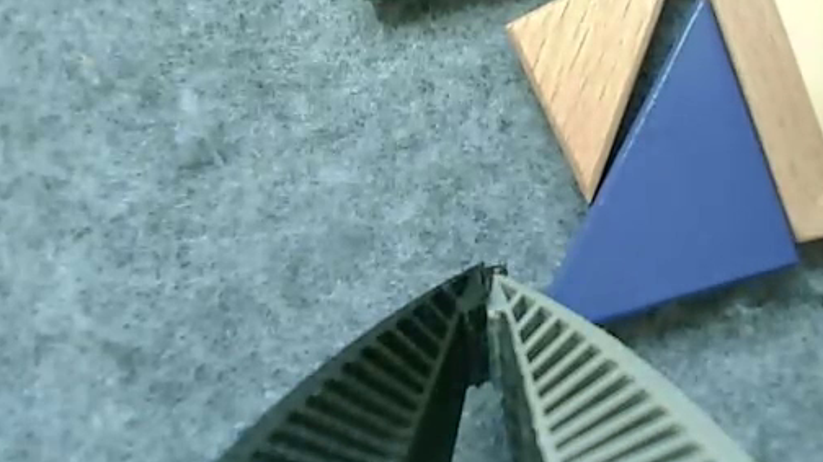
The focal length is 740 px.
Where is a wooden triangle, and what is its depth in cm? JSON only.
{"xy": [582, 44], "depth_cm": 12.5}
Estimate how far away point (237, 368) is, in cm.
13.7
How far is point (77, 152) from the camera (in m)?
0.142
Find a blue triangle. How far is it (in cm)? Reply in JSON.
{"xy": [686, 219], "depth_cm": 12.0}
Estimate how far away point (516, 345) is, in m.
0.103
